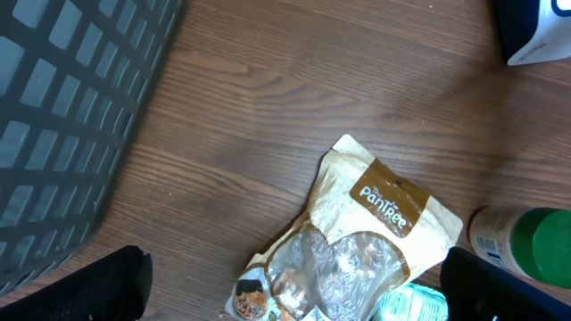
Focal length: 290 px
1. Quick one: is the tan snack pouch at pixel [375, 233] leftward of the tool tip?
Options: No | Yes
No
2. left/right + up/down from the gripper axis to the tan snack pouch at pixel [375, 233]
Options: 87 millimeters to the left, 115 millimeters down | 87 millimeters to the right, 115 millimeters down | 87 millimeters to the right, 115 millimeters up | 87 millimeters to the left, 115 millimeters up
87 millimeters to the right, 115 millimeters down
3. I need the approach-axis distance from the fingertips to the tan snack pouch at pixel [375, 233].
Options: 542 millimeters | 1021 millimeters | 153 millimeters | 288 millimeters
153 millimeters
